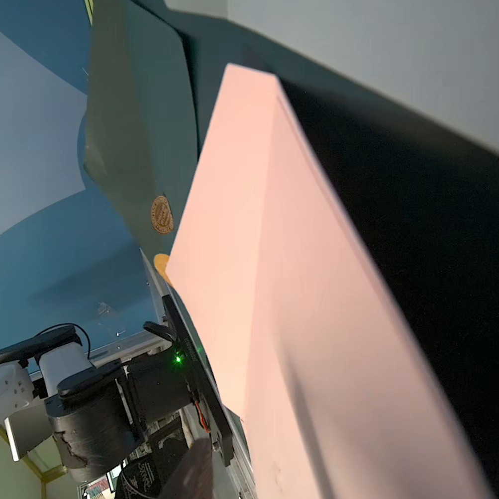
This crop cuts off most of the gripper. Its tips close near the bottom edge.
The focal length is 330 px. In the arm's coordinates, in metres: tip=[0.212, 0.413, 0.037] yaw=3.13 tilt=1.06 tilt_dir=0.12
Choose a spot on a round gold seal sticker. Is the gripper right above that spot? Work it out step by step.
Round gold seal sticker: at (162, 218)
Spot straight below the gripper: (308, 438)
Error right in the picture ≈ -0.202 m
Error up in the picture ≈ -0.015 m (as if seen from straight overhead; perspective puts the point's pixel above the landing spot)
Picture right, in the arm's axes = (cos(yaw), sin(yaw)) = (cos(3.13), sin(3.13)) = (-1.000, 0.012)
Picture up, in the arm's axes = (-sin(yaw), cos(yaw)) = (-0.012, -1.000)
Move = error right × picture right + error up × picture up = -0.202 × (-1.000, 0.012) + (-0.015) × (-0.012, -1.000) = (0.202, 0.013) m
New position = tip + move = (0.212, 0.413) + (0.202, 0.013) = (0.414, 0.426) m
Length of the move = √(0.202² + 0.013²) = 0.202 m
Lined up (within 0.02 m)? 0.202 ≥ 0.02, so no
